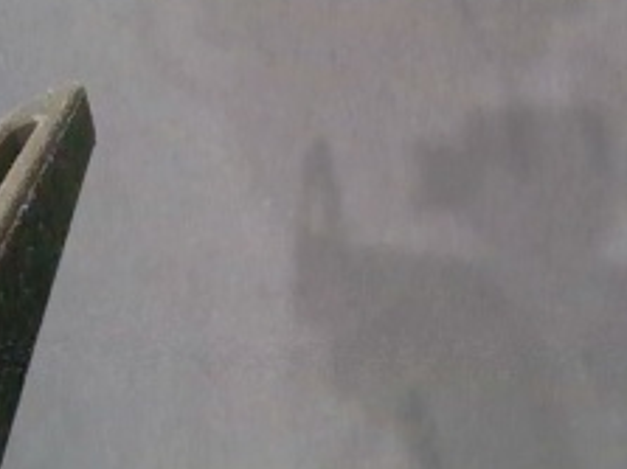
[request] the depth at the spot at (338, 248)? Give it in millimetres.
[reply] 299 mm.
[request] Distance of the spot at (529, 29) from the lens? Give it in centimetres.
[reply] 27.7 cm.
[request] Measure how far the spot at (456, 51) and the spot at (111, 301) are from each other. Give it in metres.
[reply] 0.143 m.
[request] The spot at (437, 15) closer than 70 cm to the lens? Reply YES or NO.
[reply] YES.
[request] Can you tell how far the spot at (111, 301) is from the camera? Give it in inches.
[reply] 12.5 in.
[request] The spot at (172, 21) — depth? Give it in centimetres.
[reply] 29.8 cm.
